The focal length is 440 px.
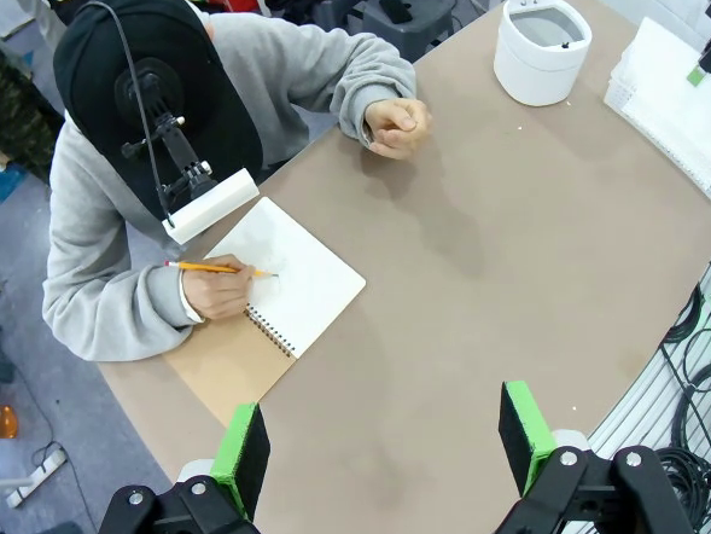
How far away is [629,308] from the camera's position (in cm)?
54.1

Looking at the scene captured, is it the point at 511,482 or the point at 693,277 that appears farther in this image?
the point at 693,277

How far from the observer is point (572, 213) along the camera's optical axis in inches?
23.29

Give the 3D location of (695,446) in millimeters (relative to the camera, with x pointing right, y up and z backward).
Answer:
(628, -326, -576)

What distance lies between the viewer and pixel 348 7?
1.489 metres

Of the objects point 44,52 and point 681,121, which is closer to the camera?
point 681,121

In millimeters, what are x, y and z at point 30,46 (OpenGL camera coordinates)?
(-2363, 1627, -2257)

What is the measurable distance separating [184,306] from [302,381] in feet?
0.615

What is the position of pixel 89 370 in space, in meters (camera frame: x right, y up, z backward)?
(-1.061, -0.413, -1.490)

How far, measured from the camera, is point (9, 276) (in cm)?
166.9

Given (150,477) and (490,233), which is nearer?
(490,233)

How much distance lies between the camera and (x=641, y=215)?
22.71 inches

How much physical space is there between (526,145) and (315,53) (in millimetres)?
357

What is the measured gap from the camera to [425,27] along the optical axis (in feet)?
4.416

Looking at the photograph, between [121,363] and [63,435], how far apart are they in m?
1.282

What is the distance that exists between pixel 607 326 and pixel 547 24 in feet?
1.627

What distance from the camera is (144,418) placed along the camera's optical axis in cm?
57.3

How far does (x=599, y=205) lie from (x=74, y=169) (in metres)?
0.780

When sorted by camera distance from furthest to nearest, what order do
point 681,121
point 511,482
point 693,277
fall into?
point 681,121 > point 693,277 > point 511,482

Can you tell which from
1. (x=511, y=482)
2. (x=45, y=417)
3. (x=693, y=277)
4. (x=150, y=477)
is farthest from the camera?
(x=45, y=417)

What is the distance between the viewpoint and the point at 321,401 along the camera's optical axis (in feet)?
1.823

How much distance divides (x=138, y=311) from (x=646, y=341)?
0.725 m

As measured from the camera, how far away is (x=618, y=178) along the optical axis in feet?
1.963
